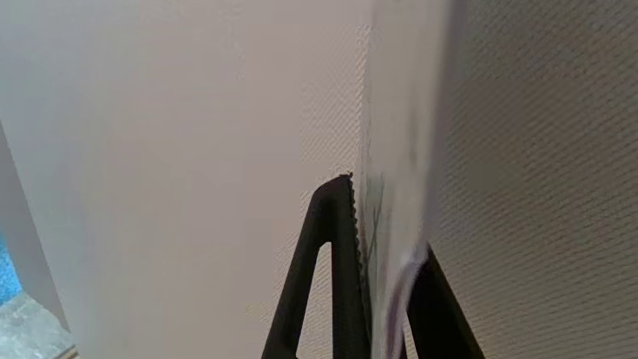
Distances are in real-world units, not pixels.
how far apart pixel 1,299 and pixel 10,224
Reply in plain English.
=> The distance is about 27.2 centimetres.
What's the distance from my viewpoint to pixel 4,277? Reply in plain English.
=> Around 126.6 centimetres.
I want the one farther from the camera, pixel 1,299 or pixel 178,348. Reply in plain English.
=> Probably pixel 1,299.
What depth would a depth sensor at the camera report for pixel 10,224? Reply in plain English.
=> Estimated at 104.7 centimetres.
